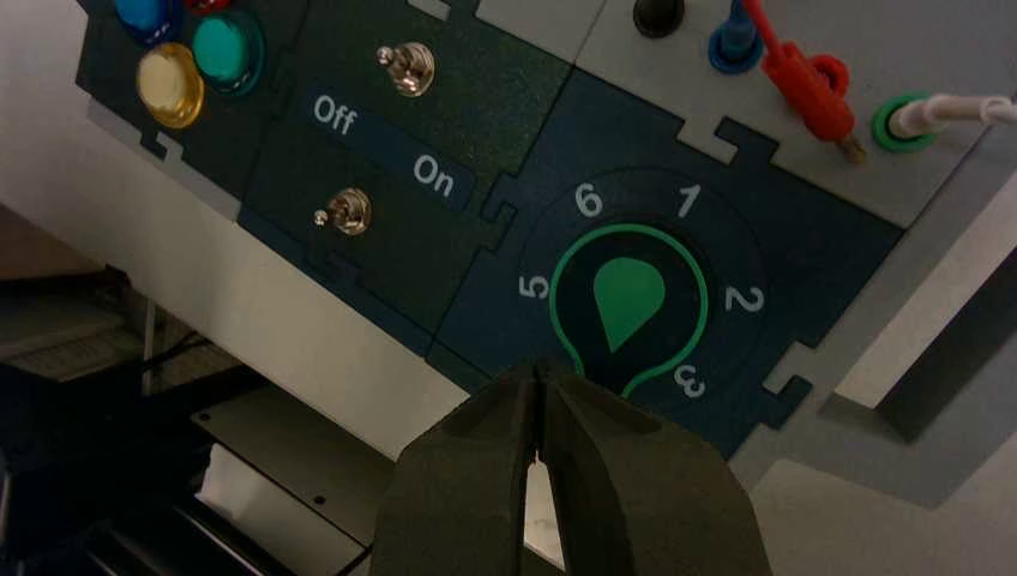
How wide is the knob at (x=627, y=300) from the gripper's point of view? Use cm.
4.1
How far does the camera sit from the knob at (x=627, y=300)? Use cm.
13.3
